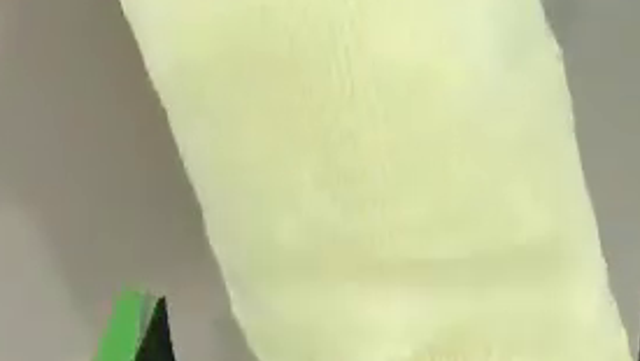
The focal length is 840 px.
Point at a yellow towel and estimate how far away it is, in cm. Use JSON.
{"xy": [350, 154], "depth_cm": 13.9}
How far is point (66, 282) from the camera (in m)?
0.20
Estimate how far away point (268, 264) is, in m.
0.15
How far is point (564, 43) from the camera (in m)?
0.22
